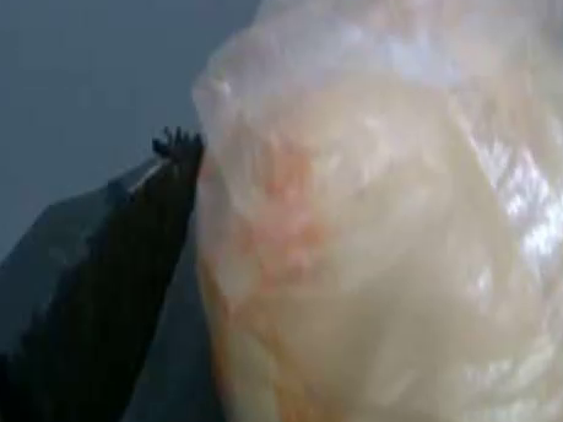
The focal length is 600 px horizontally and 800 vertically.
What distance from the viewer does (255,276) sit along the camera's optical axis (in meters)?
0.086

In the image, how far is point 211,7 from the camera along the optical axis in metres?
0.153

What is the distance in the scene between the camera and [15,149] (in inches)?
5.35

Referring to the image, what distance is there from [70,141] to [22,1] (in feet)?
0.129

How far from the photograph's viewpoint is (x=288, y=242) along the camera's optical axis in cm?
8.4

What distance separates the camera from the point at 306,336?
0.082 meters

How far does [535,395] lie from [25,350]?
0.063 meters

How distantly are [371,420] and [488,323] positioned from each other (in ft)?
0.059

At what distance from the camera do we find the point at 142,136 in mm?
134

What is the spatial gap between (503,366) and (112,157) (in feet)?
0.290

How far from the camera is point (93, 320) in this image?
0.091 meters

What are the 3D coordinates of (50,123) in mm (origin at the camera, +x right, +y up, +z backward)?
(-48, 14, -139)

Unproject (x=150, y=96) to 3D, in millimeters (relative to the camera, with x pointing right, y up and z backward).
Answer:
(-28, 19, -140)

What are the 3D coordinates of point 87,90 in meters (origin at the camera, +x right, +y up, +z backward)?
(-0.042, 0.020, -0.143)

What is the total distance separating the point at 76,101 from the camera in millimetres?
141

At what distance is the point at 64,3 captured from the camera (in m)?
0.156
